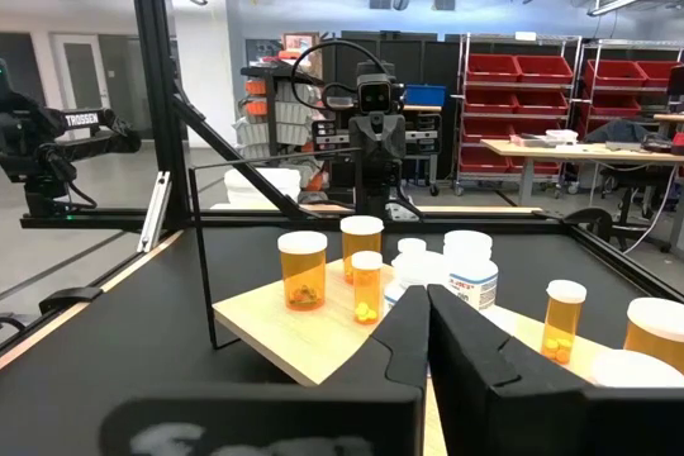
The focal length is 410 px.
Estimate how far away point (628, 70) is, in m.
4.395
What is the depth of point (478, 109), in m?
4.483
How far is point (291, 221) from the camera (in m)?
0.757
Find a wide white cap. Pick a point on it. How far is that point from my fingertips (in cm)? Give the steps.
Where the fingertips would meet: at (425, 299), depth ≈ 10.9 cm
Wide white cap: at (623, 367), depth ≈ 21.2 cm
Forward = object depth - fingertip depth = 21.2 - 10.9 = 10.3 cm
Right of the fingertips ≈ 11.4 cm
Down from the fingertips ≈ 5.4 cm
Total distance = √(forward² + right² + down²) = √(10.3² + 11.4² + 5.4²) = 16.3 cm
